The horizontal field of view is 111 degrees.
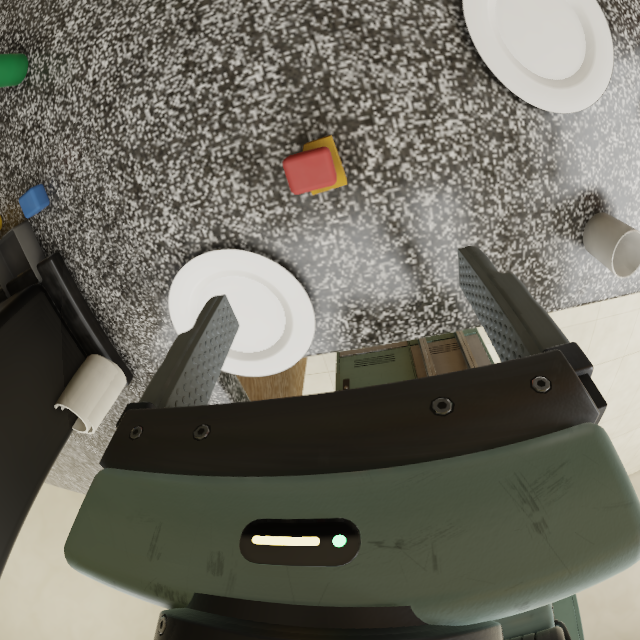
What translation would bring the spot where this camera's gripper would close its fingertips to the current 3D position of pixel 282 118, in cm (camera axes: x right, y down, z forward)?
(-6.3, -27.0, 25.2)

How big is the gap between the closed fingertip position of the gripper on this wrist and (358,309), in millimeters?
430

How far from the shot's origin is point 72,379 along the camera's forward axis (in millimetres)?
551

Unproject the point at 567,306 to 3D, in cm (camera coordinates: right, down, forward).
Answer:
(50.4, -2.8, 53.9)

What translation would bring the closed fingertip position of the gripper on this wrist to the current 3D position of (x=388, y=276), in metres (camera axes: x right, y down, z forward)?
(0.104, -0.058, 0.385)

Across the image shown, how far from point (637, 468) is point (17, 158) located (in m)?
6.494

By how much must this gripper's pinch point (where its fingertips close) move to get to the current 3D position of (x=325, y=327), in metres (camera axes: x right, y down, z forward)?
(0.000, 0.028, 0.452)

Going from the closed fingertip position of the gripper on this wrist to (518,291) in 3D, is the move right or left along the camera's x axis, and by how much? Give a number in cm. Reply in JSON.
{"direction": "right", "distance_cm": 5.8}

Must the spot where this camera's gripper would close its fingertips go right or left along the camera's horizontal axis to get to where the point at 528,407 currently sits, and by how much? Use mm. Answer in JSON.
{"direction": "right", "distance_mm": 28}

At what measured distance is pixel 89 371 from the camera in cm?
57.2

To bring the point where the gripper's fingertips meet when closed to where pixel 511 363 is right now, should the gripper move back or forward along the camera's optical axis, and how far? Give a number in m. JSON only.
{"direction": "back", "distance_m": 0.092}

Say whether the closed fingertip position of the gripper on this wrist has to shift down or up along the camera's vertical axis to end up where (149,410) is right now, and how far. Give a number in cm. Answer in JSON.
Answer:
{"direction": "down", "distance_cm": 3.9}

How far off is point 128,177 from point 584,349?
8.322 feet

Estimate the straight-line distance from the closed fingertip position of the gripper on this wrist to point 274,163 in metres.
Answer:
0.369

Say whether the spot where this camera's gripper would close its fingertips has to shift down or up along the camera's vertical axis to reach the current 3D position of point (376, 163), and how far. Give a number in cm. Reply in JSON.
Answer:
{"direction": "up", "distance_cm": 21.1}

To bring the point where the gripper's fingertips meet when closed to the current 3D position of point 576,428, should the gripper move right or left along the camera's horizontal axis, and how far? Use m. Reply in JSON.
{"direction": "right", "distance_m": 0.035}

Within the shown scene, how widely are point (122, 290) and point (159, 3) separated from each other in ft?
1.755

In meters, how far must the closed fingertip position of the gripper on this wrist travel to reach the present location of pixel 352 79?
0.382

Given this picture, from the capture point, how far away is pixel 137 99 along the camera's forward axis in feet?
1.242

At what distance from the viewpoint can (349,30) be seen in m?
0.323
